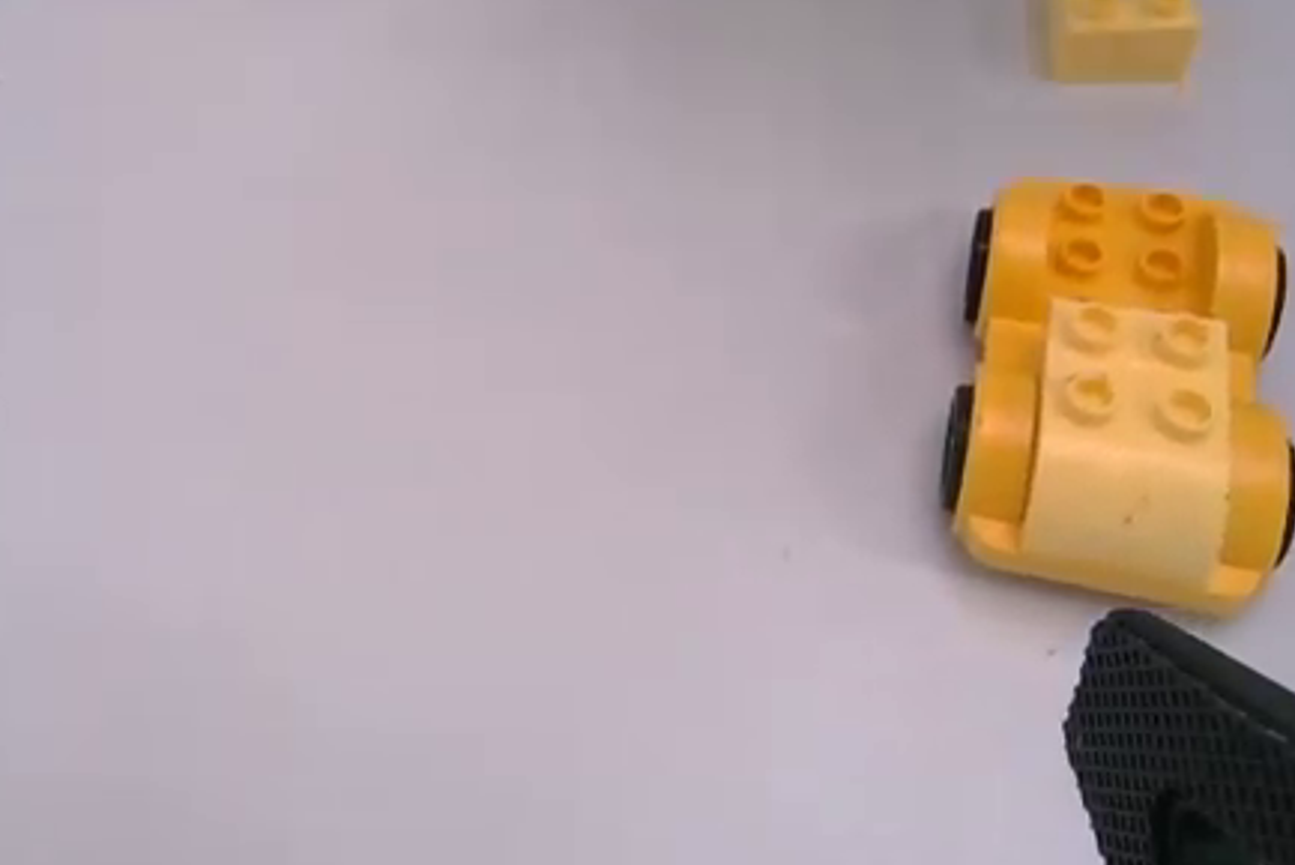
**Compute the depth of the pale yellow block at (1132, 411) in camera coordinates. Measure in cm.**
Depth: 21 cm.

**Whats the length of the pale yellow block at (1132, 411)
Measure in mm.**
That's around 51 mm.

